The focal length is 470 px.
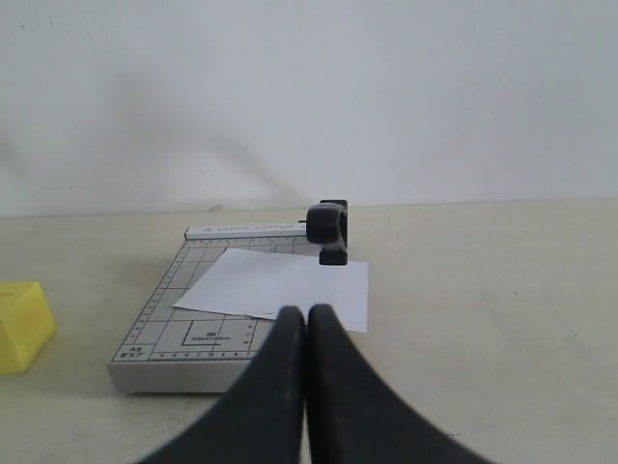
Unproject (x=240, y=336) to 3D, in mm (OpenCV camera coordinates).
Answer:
(-56, 106, 404)

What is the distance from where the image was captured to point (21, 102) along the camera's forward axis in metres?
0.698

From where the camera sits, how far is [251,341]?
1.301ft

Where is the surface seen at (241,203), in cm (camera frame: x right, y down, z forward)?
(-10.2, -1.3, 73.7)

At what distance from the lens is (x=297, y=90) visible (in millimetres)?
647

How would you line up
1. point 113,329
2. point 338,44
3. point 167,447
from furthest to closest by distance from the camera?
point 338,44 > point 113,329 > point 167,447

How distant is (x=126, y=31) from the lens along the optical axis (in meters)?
0.636

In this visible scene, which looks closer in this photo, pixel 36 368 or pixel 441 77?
pixel 36 368

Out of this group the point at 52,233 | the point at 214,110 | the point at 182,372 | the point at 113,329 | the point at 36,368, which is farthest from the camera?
the point at 52,233

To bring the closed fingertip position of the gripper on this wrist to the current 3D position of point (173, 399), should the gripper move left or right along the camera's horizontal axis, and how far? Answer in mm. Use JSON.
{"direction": "left", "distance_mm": 111}

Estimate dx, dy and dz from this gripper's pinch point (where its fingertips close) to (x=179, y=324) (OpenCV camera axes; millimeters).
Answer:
(-114, 68, 306)

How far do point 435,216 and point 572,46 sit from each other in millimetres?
265

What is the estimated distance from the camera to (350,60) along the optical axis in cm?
62.3

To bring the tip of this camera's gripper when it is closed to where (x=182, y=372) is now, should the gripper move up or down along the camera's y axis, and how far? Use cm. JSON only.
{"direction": "down", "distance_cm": 9.8}

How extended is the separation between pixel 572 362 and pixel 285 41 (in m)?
0.480

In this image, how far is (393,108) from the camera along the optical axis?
2.116 feet

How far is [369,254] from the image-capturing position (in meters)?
0.582

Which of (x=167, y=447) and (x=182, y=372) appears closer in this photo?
(x=167, y=447)

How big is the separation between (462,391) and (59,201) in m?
0.668

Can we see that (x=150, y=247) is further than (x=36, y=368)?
Yes

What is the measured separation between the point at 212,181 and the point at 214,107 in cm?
11.4

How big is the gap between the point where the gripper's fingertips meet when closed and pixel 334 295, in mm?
333

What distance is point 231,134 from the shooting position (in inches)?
27.03

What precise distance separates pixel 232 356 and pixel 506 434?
0.689 ft

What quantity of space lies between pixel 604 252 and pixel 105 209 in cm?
69.8

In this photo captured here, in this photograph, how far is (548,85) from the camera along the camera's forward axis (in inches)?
24.10

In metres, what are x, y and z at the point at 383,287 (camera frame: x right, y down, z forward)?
(0.083, 0.082, 0.518)
